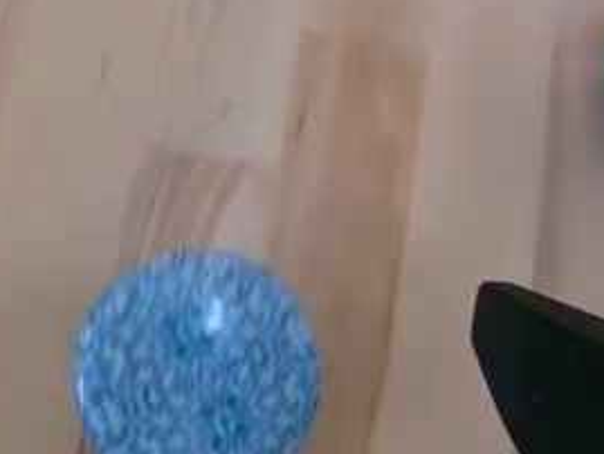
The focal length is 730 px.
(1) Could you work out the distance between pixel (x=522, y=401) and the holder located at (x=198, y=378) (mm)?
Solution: The distance is about 96mm.
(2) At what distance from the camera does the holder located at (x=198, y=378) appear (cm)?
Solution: The depth is 18.2cm.
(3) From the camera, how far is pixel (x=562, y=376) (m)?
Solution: Approximately 0.096m.
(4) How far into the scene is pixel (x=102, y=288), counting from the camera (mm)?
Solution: The depth is 218mm.
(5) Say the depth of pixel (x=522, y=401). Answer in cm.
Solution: Approximately 10.4cm.
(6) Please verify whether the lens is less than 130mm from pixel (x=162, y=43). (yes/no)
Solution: No
